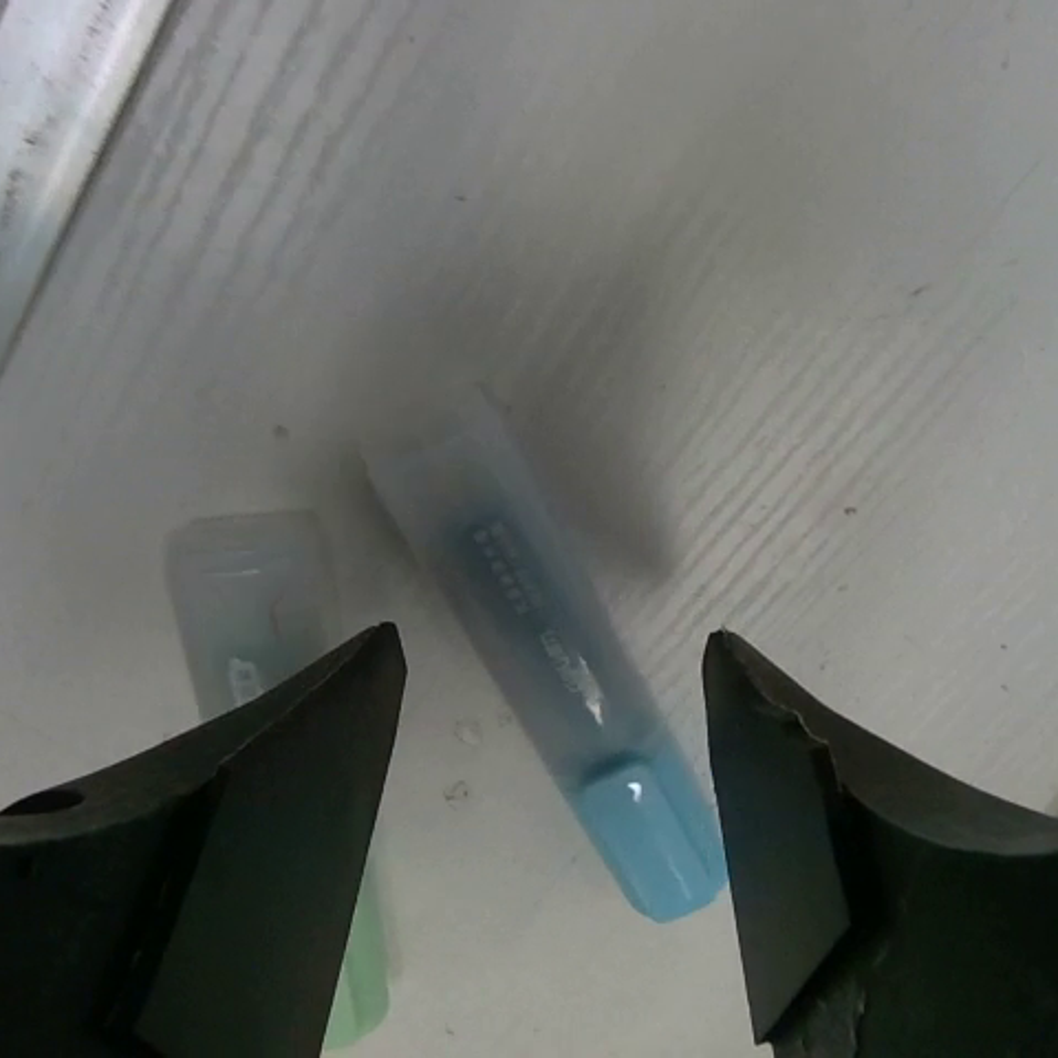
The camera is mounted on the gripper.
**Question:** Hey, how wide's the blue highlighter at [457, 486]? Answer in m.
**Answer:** 0.023

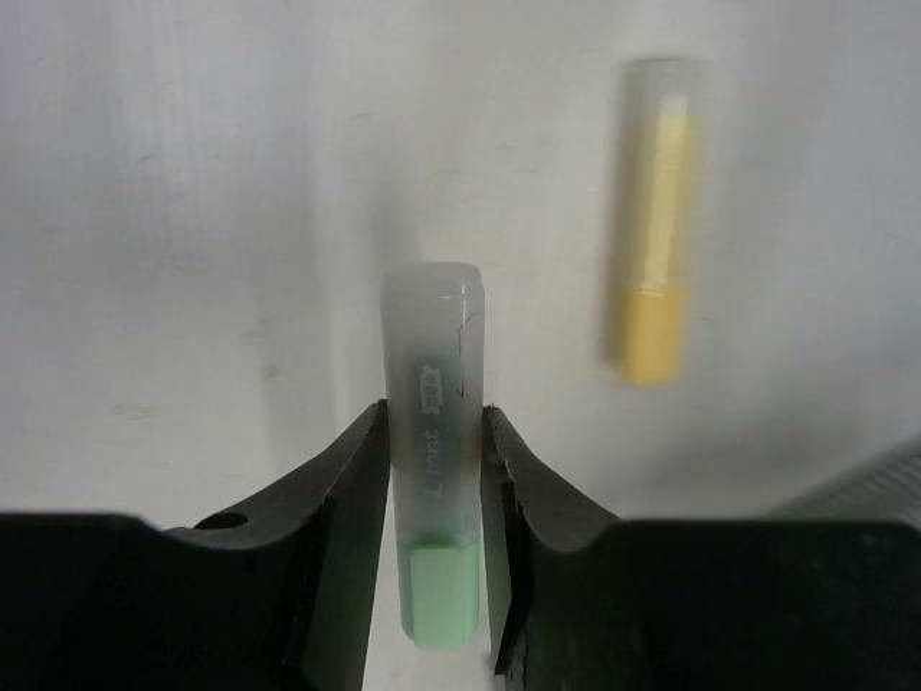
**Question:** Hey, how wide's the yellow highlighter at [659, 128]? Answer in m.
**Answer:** 0.024

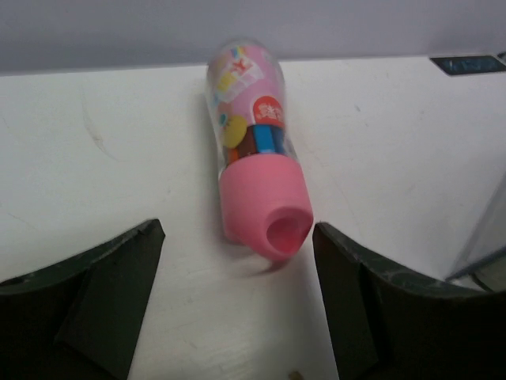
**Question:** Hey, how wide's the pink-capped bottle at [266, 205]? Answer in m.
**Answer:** 0.037

